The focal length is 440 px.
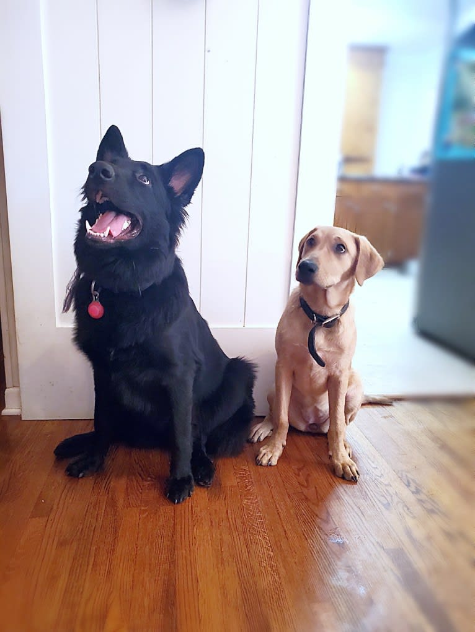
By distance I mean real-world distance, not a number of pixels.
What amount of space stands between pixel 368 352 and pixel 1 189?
5.43ft

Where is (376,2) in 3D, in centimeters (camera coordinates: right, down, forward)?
(50, -112, 157)

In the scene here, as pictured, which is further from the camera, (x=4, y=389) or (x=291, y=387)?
(x=4, y=389)

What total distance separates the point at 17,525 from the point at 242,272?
3.68 ft

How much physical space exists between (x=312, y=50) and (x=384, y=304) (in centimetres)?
98

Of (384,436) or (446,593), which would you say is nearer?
(446,593)

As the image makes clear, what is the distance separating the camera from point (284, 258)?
177 centimetres

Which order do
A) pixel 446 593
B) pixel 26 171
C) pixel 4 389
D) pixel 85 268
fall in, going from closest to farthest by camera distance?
pixel 446 593
pixel 85 268
pixel 26 171
pixel 4 389

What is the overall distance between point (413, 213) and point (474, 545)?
0.93 metres

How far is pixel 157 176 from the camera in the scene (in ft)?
4.15

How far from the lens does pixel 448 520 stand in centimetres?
127

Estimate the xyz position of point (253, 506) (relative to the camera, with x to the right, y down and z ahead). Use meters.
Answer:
(0.05, 0.56, 1.30)

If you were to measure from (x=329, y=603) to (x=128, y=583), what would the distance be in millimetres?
454

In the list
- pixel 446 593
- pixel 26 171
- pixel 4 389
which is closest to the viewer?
pixel 446 593

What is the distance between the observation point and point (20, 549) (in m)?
1.09

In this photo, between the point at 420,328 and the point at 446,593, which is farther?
the point at 420,328

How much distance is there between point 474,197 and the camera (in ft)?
3.63

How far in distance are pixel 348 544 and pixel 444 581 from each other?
9.1 inches

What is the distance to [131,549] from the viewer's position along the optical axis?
3.65 ft

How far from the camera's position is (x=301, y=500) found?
1.33 m

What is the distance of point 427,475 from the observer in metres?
1.48

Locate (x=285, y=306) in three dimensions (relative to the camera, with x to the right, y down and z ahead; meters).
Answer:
(0.19, -0.04, 1.75)

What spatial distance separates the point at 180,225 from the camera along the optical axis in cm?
134
